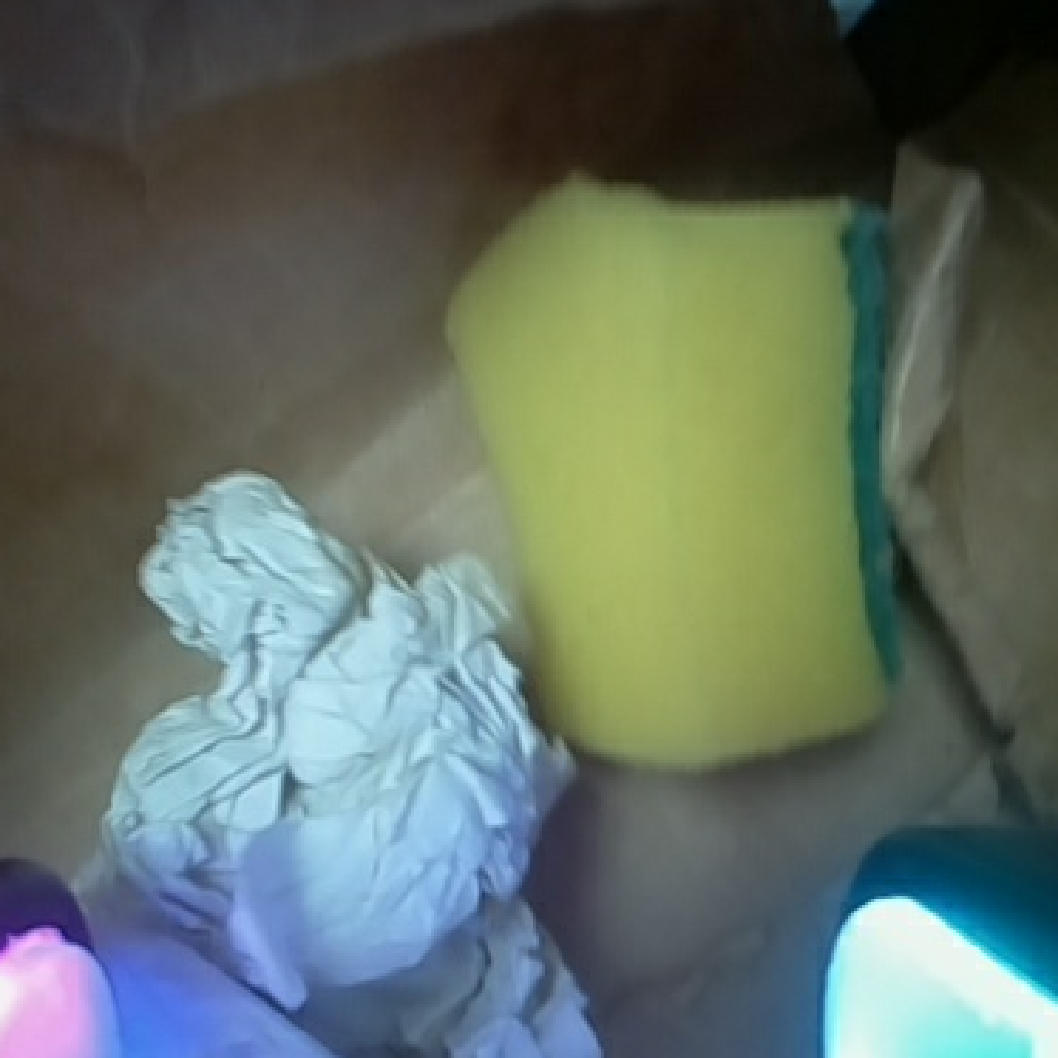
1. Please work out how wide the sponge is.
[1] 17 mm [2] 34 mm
2
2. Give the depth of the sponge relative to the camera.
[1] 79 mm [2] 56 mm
1
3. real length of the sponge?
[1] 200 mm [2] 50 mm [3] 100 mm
2
